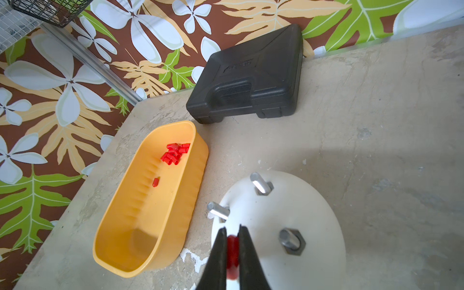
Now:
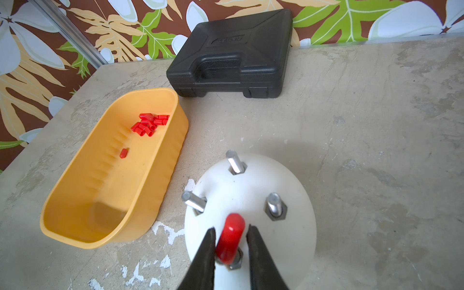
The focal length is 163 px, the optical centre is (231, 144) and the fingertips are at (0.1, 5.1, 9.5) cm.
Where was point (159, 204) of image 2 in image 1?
[185, 231]
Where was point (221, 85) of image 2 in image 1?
[235, 110]
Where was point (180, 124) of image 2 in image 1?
[200, 152]
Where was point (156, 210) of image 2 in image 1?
[184, 237]
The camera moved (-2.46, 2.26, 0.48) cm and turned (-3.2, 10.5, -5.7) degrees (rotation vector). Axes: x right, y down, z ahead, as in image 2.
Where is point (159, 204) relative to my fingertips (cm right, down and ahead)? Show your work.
In image 1: (185, 231)
Lens distortion: small
Corrected for the turn = (185, 231) rotated by (3.2, -10.5, 5.7) degrees = (144, 219)
Shift in x = 144 − 159 = -15 px
Pixels from centre = 144 − 231 = -87 px
Depth = (focal length × move right − pixels from centre × move ahead) / shift = (163 × (-2.46) − (-87) × 0.48) / (-15) = (-400.98 − (-41.76)) / (-15) = -359.22 / (-15) = 23.9 cm
Right of the camera ≈ -10.6 cm
Down from the camera ≈ 8.2 cm
Offset = (right, down, depth) − fingertips = (-10.6, 8.2, 23.9) − (0.1, 5.1, 9.5) = (-10.7, 3.1, 14.4) cm
Between the fingers? no
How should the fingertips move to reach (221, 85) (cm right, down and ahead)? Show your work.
In image 1: (235, 110)
Lens distortion: small, but non-square pixels can throw off triangulation
Estimated depth ≈ 30.8 cm
Right of the camera ≈ -1.8 cm
Down from the camera ≈ -10.4 cm
Offset = (right, down, depth) − fingertips = (-1.8, -10.4, 30.8) − (0.1, 5.1, 9.5) = (-1.9, -15.5, 21.3) cm
Between the fingers? no
